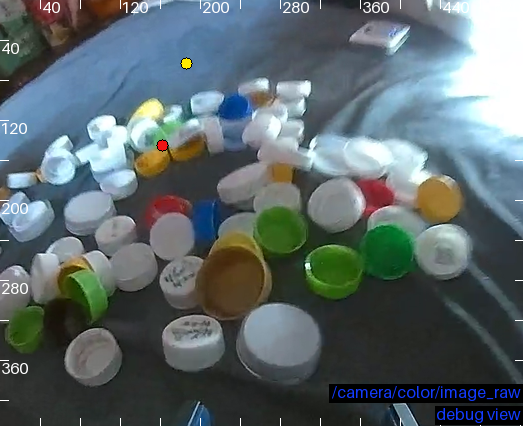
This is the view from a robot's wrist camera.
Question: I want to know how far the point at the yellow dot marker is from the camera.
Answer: Roughly 50.5 centimetres

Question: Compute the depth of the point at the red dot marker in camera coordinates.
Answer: Roughly 34.3 centimetres

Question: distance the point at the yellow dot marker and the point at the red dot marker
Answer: Roughly 21.4 centimetres

